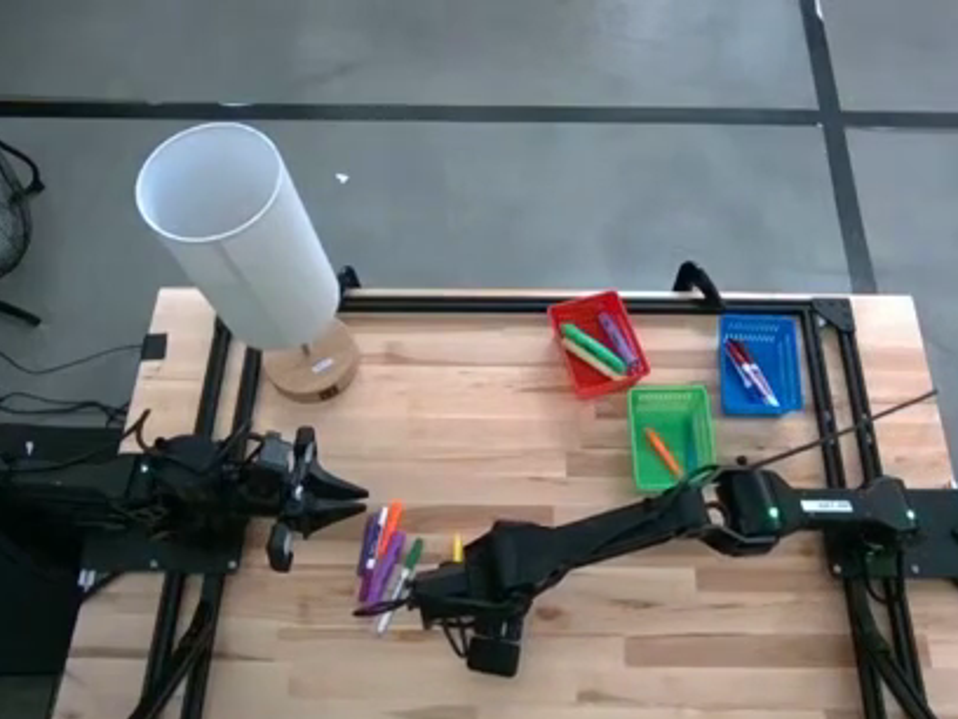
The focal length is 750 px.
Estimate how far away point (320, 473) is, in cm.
89.3
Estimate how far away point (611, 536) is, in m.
0.74
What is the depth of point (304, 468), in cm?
90.6
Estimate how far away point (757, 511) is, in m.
0.75
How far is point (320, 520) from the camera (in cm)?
88.4
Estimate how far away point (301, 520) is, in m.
0.85
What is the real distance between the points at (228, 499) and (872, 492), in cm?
75.6
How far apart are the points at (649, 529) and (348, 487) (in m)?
0.37
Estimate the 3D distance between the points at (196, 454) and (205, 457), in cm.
1.0
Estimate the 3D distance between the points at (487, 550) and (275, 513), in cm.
26.7
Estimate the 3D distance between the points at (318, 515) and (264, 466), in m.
0.10
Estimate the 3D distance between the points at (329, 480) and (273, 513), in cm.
7.4
